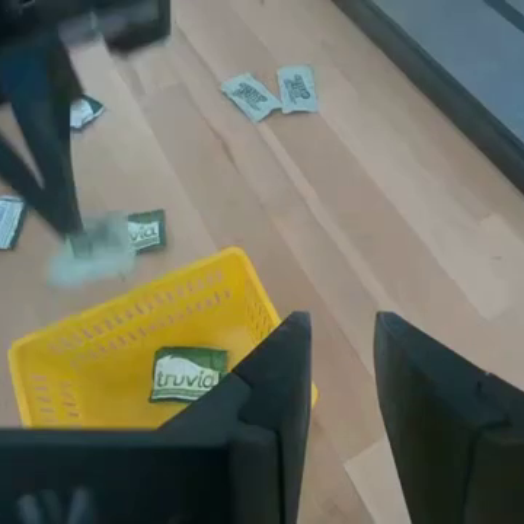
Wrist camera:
If I pad the canvas so the yellow tray at pixel [82, 361] ends up centred, which side needs no padding, right or left?
(A) left
(B) right
Answer: B
The yellow tray at pixel [82, 361] would end up on which side, right or left, if the picture were turned through 180°?
(A) left
(B) right
Answer: B
